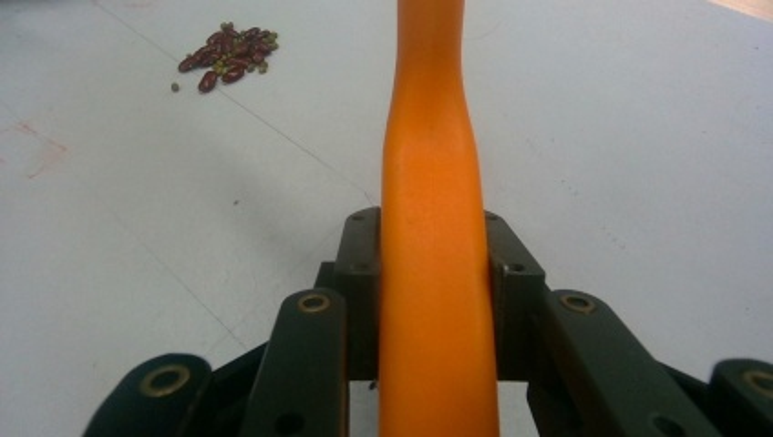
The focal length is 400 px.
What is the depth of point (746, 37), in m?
0.277
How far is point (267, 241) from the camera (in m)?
0.193
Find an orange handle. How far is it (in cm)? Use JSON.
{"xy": [436, 350], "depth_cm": 7.4}
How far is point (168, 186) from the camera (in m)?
0.208
